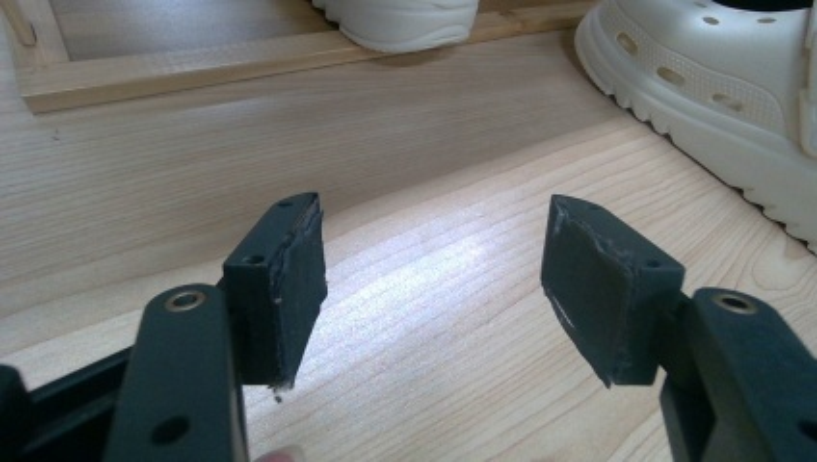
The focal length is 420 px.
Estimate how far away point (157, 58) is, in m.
0.207
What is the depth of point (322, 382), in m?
0.148
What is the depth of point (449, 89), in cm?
26.5
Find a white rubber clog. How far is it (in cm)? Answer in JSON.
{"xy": [392, 25], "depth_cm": 23.3}
